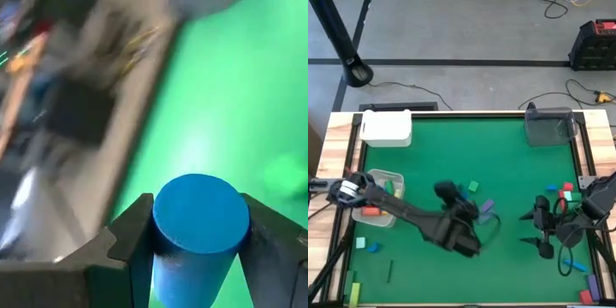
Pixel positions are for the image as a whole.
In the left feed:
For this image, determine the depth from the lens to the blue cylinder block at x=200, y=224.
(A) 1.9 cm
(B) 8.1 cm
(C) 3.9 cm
(B) 8.1 cm
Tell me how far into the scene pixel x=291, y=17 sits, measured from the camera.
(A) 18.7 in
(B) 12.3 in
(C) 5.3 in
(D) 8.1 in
(B) 12.3 in
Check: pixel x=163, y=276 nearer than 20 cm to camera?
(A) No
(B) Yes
(B) Yes
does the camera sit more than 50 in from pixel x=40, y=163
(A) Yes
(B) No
(A) Yes
